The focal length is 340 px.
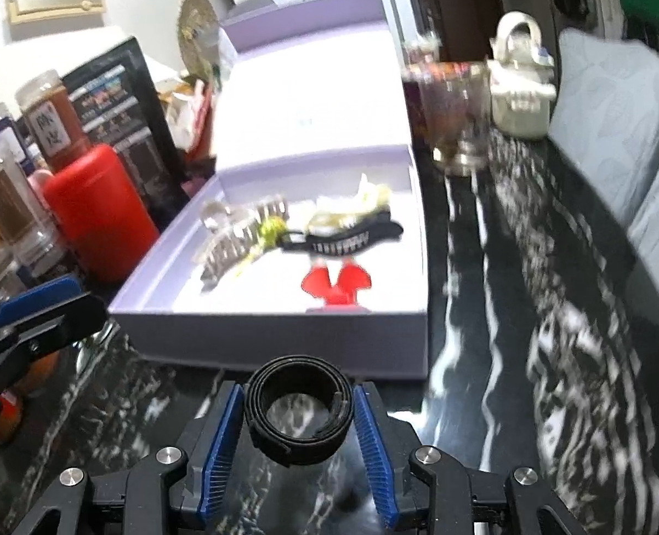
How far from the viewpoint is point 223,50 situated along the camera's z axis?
1.664 ft

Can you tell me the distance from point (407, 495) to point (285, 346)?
0.137 meters

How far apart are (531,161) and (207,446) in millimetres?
472

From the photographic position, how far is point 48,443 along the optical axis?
0.185 m

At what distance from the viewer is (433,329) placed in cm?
21.7

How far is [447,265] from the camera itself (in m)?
0.262

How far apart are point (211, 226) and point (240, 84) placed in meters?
0.226

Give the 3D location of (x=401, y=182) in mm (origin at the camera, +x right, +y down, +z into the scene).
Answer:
(76, -90, 343)

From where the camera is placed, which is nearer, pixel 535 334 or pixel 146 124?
pixel 535 334

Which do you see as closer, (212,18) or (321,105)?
(321,105)

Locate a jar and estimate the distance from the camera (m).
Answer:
[50, 119], 0.242 m

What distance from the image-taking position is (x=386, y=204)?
330mm

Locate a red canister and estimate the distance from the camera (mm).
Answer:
(100, 212), 301 mm

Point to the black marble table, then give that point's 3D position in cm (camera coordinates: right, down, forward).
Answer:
(496,365), at (10.5, 5.8, 18.5)

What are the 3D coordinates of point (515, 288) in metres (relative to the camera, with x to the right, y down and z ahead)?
(0.141, 0.013, 0.228)

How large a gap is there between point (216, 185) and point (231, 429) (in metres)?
0.328

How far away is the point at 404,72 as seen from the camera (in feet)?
1.425

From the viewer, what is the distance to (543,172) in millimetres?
353

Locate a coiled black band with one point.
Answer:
(299, 423)

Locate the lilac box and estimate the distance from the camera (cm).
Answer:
(272, 329), 18.6 cm

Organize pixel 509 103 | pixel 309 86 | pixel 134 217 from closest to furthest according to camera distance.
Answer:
pixel 134 217 → pixel 309 86 → pixel 509 103

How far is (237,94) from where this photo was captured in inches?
15.57
